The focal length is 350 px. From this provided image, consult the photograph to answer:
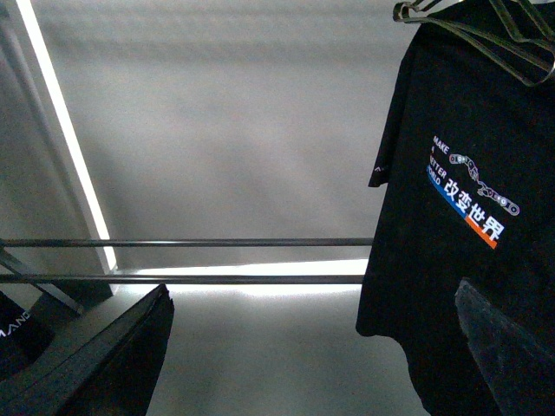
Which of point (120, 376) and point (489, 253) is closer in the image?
point (120, 376)

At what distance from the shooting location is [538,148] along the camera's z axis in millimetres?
397

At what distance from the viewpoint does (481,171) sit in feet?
1.649

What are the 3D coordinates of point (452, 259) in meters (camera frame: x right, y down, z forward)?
(0.300, 0.081, 0.590)

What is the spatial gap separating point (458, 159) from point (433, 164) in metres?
0.067

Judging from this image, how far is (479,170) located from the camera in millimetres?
506

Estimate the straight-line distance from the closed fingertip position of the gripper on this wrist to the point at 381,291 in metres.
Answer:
0.787

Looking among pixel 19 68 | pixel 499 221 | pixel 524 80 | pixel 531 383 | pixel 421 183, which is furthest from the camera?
pixel 19 68

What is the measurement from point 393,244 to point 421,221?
0.332ft

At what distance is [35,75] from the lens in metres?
1.259

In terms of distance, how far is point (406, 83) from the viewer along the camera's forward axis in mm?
605

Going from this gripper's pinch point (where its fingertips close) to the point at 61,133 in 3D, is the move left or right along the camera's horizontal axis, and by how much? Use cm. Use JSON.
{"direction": "left", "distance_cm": 87.9}

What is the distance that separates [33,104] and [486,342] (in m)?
1.636

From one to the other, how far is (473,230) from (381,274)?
304 millimetres

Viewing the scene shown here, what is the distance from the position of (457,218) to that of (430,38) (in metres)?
0.296

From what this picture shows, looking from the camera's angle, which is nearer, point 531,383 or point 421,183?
point 531,383

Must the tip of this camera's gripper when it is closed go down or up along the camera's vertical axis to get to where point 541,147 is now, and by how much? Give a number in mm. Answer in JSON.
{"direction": "up", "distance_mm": 97}

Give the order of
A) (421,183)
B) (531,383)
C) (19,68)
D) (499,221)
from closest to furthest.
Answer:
(531,383) → (499,221) → (421,183) → (19,68)

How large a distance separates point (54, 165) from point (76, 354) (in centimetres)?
167.7

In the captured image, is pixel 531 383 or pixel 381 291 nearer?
pixel 531 383

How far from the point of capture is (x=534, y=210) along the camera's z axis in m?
0.411

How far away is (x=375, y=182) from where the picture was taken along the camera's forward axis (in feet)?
2.344

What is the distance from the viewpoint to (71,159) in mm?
1437

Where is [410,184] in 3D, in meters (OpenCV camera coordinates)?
(0.261, -0.055, 0.677)

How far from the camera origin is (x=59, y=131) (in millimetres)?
1373

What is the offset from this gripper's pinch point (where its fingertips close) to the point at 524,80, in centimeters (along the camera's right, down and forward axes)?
(21.8, -14.4, 21.4)

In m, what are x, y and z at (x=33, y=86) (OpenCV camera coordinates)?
(-0.910, -0.470, 1.272)
